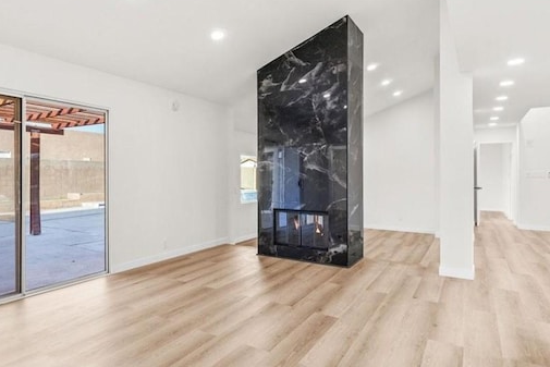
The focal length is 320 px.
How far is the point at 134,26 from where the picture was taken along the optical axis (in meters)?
3.59

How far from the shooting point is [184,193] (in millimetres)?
5332

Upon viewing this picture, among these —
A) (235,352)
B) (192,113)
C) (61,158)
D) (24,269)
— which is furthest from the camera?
(192,113)

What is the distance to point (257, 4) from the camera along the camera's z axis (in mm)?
3670

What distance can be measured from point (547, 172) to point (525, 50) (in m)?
5.25

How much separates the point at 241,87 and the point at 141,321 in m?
4.12

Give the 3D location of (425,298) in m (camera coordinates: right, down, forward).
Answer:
(1.56, 1.20, 3.21)

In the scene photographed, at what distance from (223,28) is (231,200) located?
3.16 meters

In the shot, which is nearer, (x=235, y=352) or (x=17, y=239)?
(x=235, y=352)

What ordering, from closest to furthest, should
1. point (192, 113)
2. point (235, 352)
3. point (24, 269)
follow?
1. point (235, 352)
2. point (24, 269)
3. point (192, 113)

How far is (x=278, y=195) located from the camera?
5120 mm

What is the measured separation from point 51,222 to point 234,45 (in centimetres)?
681

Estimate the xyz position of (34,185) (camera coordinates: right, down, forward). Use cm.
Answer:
(-276, 3, 384)

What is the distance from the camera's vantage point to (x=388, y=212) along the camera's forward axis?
779cm

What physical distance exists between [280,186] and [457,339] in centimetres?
323

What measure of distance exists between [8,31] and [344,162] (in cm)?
383

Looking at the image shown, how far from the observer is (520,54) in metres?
3.60

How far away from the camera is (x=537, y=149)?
23.8 ft

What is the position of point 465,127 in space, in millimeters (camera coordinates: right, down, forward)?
(2343, -677, 3874)

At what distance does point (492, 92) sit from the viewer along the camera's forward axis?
5.23m

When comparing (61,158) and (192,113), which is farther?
(192,113)

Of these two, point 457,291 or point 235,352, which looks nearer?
point 235,352

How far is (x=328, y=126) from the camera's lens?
4.49 meters
